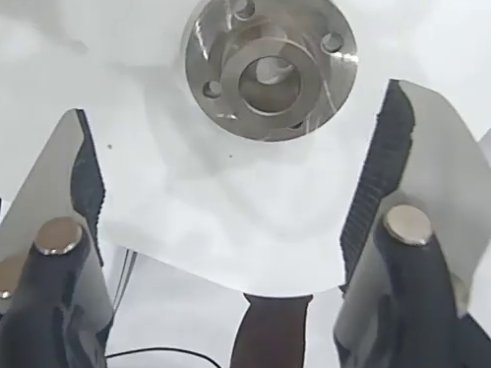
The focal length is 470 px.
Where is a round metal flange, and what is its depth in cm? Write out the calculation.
Location: (270, 50)
Edge pixels: (211, 117), (329, 0)
Size in pixels = √((329 − 211)² + (117 − 0)²) = 166 px
True size ≈ 5.3 cm
Depth = focal length × true size ÷ size in pixels = 470 × 5.3 ÷ 166 = 15.0 cm
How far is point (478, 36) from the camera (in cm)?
14.9
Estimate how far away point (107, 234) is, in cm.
20.5
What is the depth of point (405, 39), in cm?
15.2
